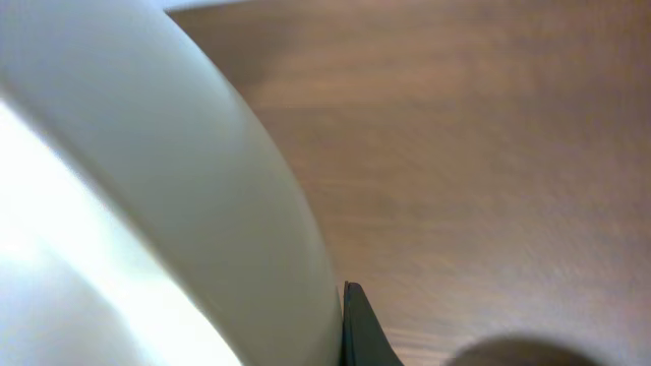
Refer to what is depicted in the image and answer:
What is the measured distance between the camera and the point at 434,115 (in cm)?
32.4

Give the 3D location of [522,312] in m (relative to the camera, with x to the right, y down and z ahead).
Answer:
(0.181, 0.119, 0.296)

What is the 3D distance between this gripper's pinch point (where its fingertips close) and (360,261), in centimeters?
25.2

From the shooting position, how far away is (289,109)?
0.369 m

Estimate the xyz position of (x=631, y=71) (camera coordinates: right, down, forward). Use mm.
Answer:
(264, -94, 280)

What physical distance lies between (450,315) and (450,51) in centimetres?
25.6

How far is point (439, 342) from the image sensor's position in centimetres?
31.5

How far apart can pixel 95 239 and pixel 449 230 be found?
30.9cm

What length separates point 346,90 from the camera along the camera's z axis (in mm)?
351

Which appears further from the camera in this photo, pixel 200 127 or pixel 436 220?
pixel 436 220

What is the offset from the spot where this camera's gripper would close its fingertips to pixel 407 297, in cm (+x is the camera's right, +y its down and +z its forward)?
(8.4, 7.9, 23.0)

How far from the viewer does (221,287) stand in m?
0.061

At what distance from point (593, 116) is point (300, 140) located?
10.76 inches

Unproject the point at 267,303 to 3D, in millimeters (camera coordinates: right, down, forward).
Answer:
(-11, 25, 66)

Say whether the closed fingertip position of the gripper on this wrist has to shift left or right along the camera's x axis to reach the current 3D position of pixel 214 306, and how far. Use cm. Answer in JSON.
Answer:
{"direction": "left", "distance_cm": 1.9}

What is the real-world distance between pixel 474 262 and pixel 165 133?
1.023 ft

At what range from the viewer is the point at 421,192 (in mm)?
325

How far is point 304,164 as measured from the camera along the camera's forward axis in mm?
361

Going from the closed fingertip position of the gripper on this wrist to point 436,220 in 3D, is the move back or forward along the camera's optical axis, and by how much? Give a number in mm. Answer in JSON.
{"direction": "forward", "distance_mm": 226}

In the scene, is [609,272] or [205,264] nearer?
[205,264]

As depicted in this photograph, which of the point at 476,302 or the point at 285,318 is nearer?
the point at 285,318

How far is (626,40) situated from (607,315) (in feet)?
0.777

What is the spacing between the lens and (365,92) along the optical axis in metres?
0.345

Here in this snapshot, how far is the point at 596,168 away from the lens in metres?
0.285

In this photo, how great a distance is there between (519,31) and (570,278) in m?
0.229
